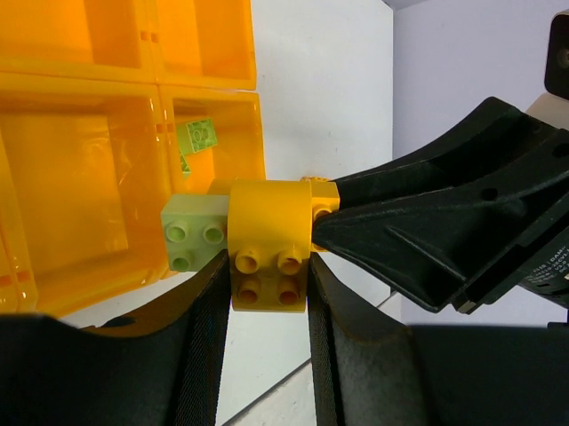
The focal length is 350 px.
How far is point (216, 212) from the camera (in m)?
0.141
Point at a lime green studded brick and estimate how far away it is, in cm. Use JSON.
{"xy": [196, 135], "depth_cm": 37.7}
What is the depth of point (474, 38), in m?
0.739
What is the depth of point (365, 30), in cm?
70.0
